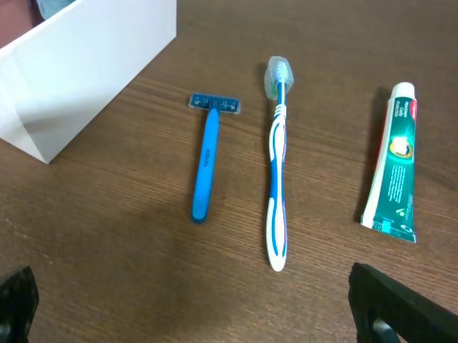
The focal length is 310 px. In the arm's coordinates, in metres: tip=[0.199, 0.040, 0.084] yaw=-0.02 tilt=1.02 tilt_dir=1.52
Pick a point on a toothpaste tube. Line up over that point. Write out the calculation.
Toothpaste tube: at (388, 211)
Where the gripper would land: (177, 327)
Offset right in the picture ≈ 0.142 m
Offset up in the picture ≈ 0.071 m
Picture right, in the arm's axes = (cos(yaw), sin(yaw)) = (cos(-0.02), sin(-0.02)) = (1.000, -0.020)
Picture up, in the arm's axes = (-sin(yaw), cos(yaw)) = (0.020, 1.000)
Move = offset right × picture right + offset up × picture up = 0.142 × (1.000, -0.020) + 0.071 × (0.020, 1.000) = (0.143, 0.068) m
Goal = tip + move = (0.199, 0.040) + (0.143, 0.068) = (0.342, 0.108) m
Distance to move = √(0.143² + 0.068²) = 0.158 m
Lined up before moving (within 0.02 m)? 0.158 ≥ 0.02, so no
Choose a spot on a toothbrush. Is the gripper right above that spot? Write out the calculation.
Toothbrush: at (278, 77)
Where the gripper would land: (177, 327)
Offset right in the picture ≈ 0.081 m
Offset up in the picture ≈ 0.190 m
Picture right, in the arm's axes = (cos(yaw), sin(yaw)) = (cos(-0.02), sin(-0.02)) = (1.000, -0.020)
Picture up, in the arm's axes = (-sin(yaw), cos(yaw)) = (0.020, 1.000)
Move = offset right × picture right + offset up × picture up = 0.081 × (1.000, -0.020) + 0.190 × (0.020, 1.000) = (0.085, 0.188) m
Goal = tip + move = (0.199, 0.040) + (0.085, 0.188) = (0.284, 0.228) m
Distance to move = √(0.085² + 0.188²) = 0.206 m
Lined up (within 0.02 m)? 0.206 ≥ 0.02, so no
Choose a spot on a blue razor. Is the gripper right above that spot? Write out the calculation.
Blue razor: at (218, 104)
Where the gripper would land: (177, 327)
Offset right in the picture ≈ 0.031 m
Offset up in the picture ≈ 0.169 m
Picture right, in the arm's axes = (cos(yaw), sin(yaw)) = (cos(-0.02), sin(-0.02)) = (1.000, -0.020)
Picture up, in the arm's axes = (-sin(yaw), cos(yaw)) = (0.020, 1.000)
Move = offset right × picture right + offset up × picture up = 0.031 × (1.000, -0.020) + 0.169 × (0.020, 1.000) = (0.034, 0.168) m
Goal = tip + move = (0.199, 0.040) + (0.034, 0.168) = (0.233, 0.208) m
Distance to move = √(0.034² + 0.168²) = 0.171 m
Lined up (within 0.02 m)? 0.171 ≥ 0.02, so no
